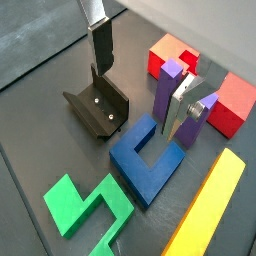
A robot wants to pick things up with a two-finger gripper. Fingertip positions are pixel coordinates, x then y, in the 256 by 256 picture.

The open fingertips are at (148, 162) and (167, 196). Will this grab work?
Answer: Yes

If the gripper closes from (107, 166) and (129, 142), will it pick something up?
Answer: No

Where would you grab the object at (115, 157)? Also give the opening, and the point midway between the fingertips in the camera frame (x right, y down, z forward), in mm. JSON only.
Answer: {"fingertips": [[122, 187], [144, 160]], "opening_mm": 58, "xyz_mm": [16, 64, 290]}

